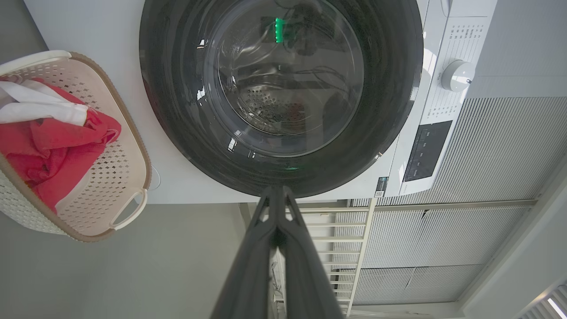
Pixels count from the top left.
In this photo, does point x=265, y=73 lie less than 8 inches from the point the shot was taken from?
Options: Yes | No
No
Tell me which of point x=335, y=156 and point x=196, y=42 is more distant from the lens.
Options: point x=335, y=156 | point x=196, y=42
point x=335, y=156
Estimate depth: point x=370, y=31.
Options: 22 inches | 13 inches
13 inches
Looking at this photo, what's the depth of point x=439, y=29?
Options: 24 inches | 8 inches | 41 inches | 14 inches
14 inches
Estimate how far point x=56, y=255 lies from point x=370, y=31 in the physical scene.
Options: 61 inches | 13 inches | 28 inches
28 inches
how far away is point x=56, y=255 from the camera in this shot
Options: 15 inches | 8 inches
15 inches
